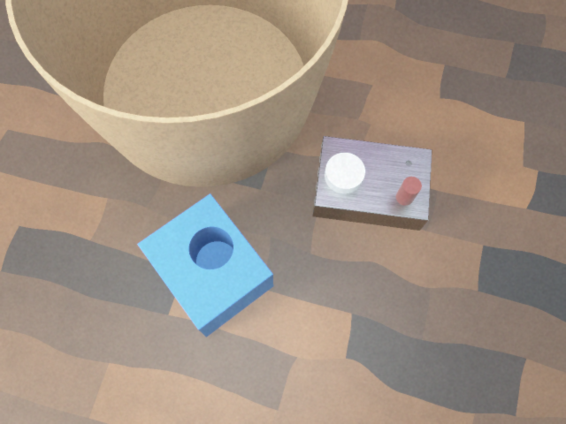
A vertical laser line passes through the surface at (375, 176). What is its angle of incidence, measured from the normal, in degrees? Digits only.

0

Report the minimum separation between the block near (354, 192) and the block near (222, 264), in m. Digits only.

0.063

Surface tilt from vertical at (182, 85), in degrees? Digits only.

90

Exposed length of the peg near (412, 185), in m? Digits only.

0.026

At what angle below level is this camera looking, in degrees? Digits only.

71

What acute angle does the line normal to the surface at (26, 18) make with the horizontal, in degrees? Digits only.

5

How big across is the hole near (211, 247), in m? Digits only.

0.033

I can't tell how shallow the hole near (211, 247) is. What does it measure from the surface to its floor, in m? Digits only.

0.041

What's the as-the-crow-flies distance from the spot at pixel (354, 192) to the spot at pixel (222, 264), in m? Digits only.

0.123

